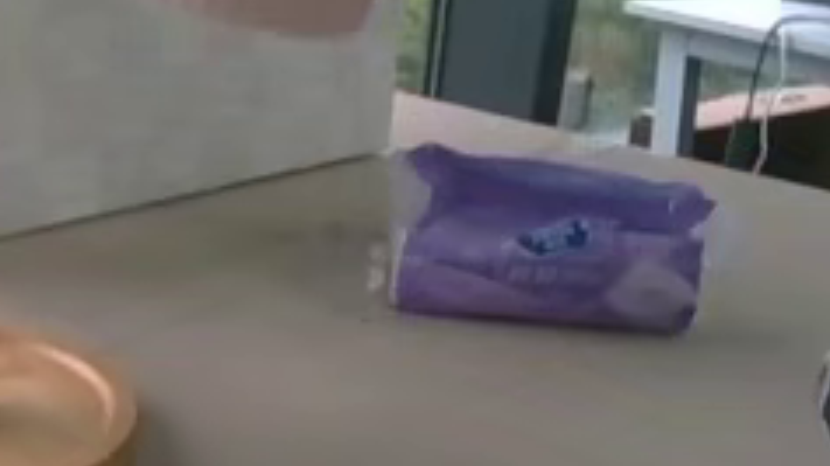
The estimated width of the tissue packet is 5.9 cm.
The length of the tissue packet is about 11.5 cm.
